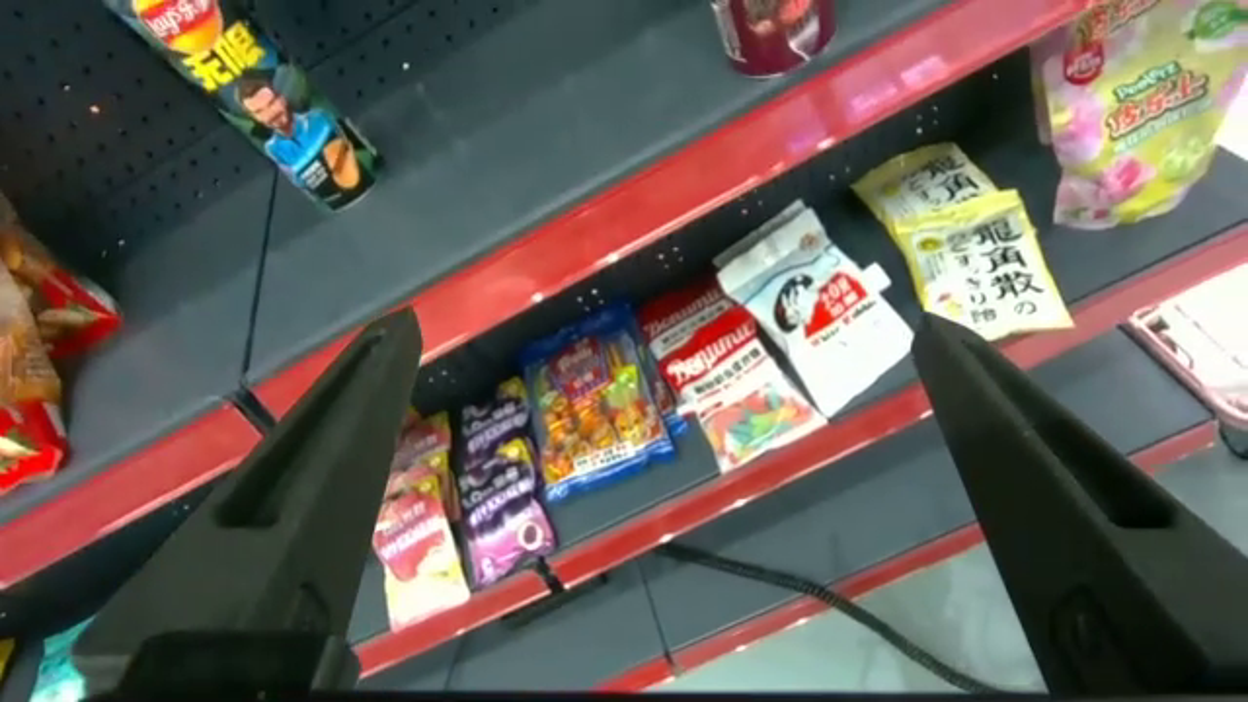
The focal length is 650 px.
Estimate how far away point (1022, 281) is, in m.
0.67
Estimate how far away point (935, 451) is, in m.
1.01
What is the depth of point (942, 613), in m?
1.01
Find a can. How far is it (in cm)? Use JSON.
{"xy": [201, 32], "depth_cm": 40.1}
